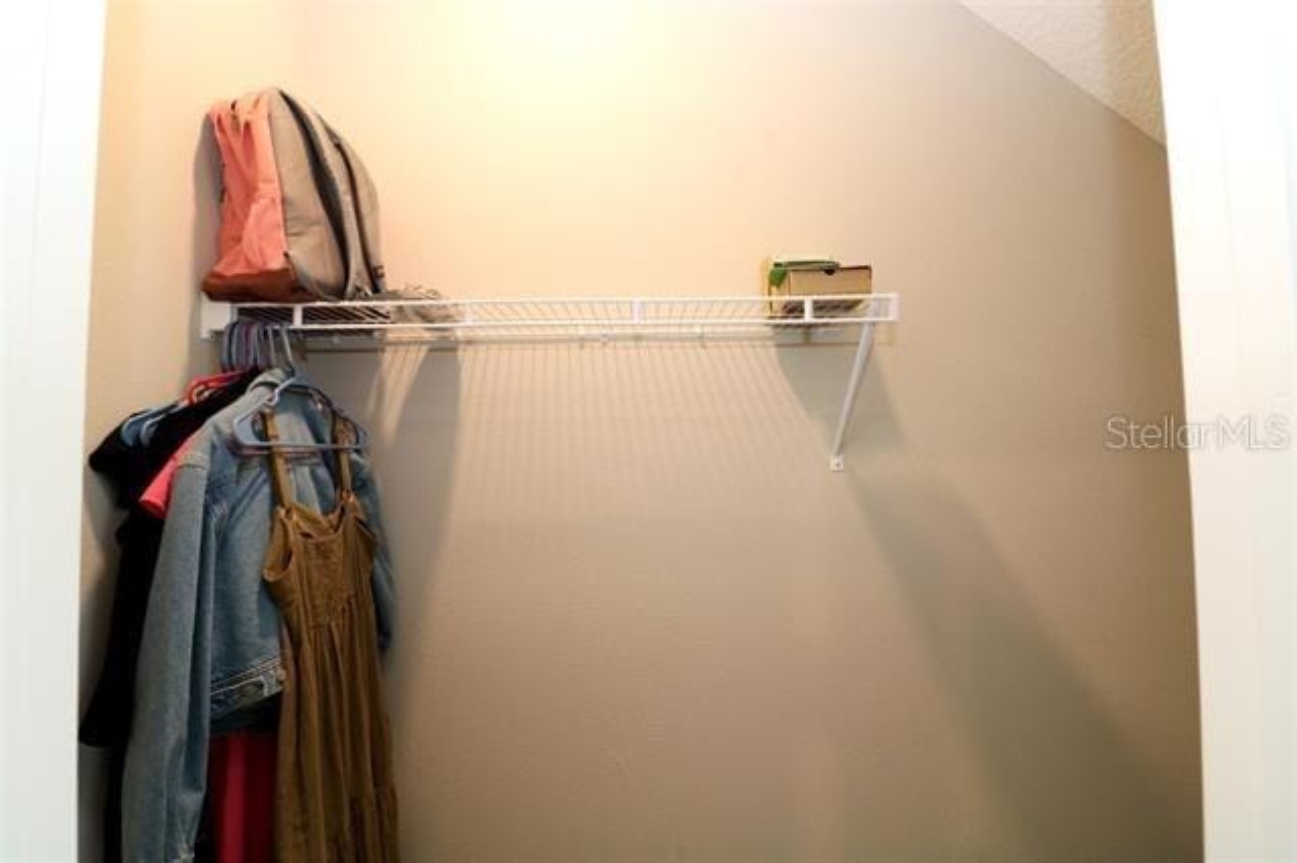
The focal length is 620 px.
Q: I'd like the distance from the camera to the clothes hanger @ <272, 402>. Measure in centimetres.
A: I'd estimate 125.0 centimetres.
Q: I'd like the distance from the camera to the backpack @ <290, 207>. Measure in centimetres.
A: I'd estimate 124.4 centimetres.
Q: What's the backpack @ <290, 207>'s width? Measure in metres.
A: I'd put it at 0.323 metres.
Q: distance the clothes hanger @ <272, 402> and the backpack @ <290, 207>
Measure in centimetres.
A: Around 39.2 centimetres.
